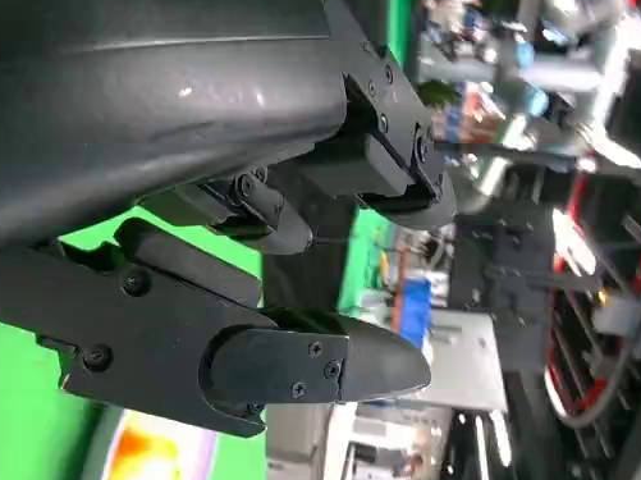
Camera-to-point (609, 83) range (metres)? 1.61 m.
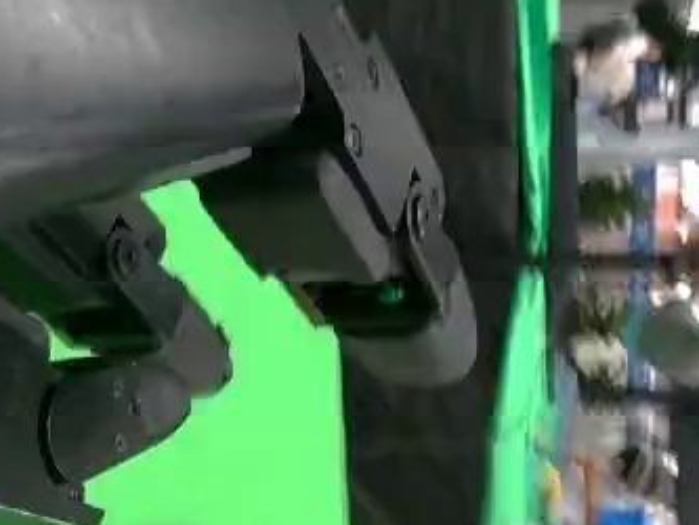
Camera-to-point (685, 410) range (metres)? 2.48 m.
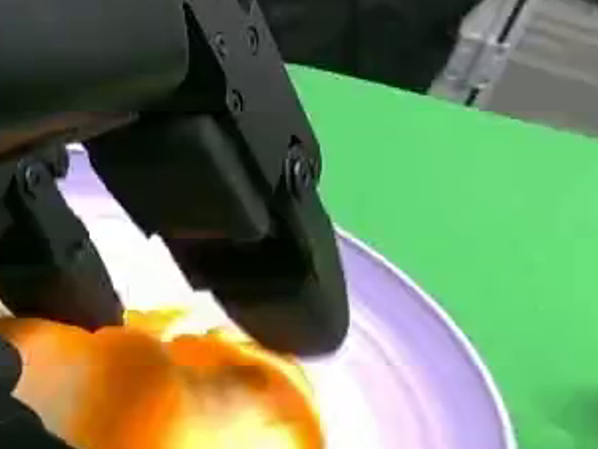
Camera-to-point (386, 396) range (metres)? 0.24 m.
